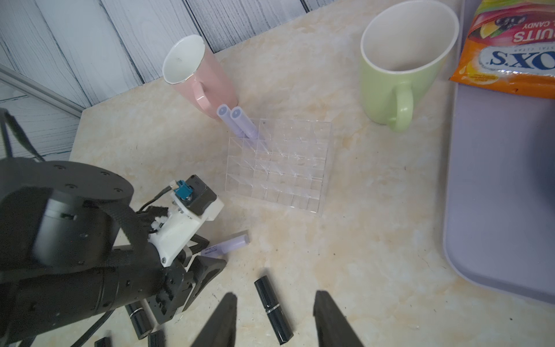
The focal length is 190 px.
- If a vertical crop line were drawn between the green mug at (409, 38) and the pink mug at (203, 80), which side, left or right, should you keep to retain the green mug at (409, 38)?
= right
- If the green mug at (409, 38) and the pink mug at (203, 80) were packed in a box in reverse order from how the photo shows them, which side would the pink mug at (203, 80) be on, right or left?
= right
